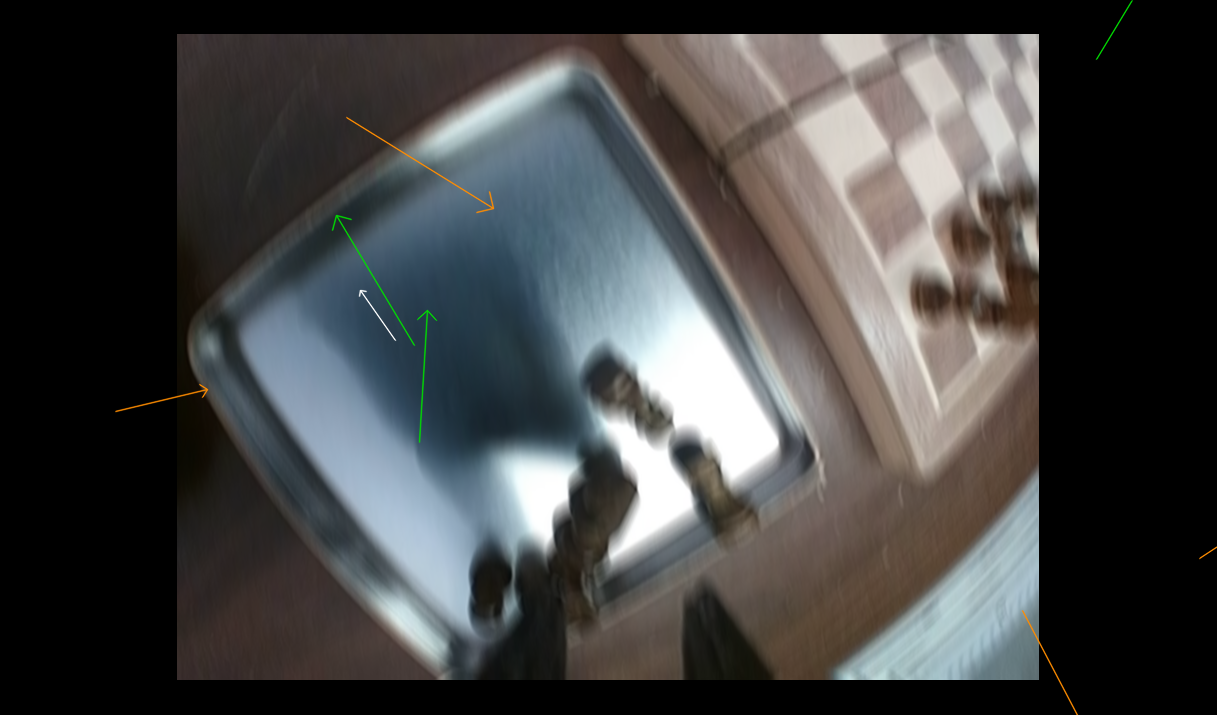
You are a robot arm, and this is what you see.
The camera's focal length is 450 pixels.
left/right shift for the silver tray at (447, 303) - 57 mm left
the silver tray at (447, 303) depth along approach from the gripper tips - 69 mm
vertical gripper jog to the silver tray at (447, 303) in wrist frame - 50 mm up
